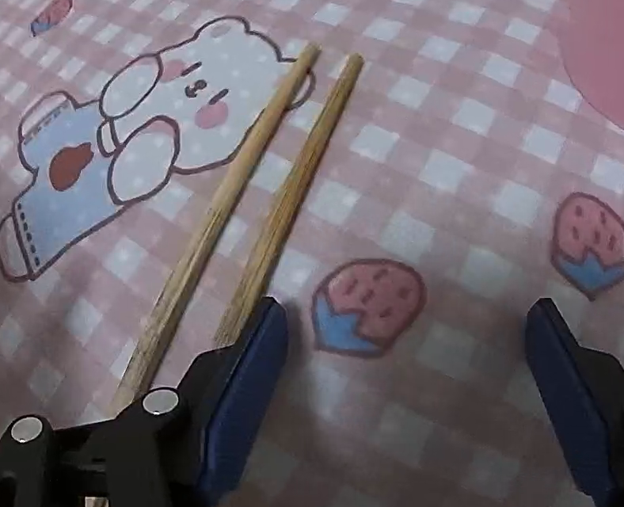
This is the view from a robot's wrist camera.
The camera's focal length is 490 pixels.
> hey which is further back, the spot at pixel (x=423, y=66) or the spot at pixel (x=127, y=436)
The spot at pixel (x=423, y=66)
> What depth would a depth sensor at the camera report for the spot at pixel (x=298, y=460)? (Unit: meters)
0.12 m
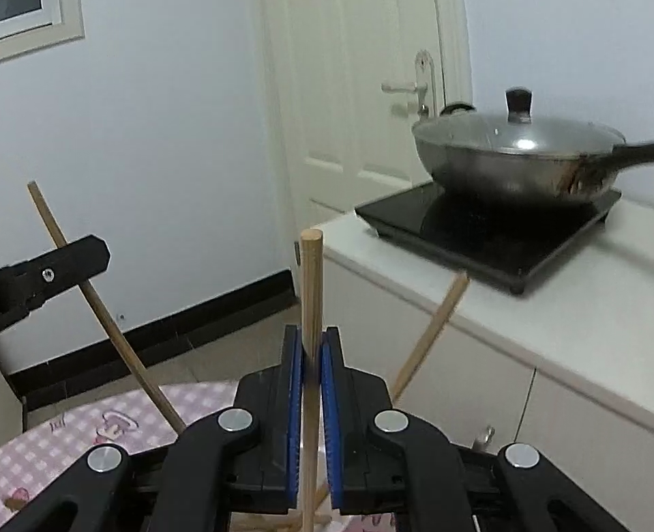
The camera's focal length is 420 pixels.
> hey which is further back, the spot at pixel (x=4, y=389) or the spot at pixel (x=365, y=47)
The spot at pixel (x=4, y=389)
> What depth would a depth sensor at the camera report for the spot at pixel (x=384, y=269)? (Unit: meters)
0.52 m
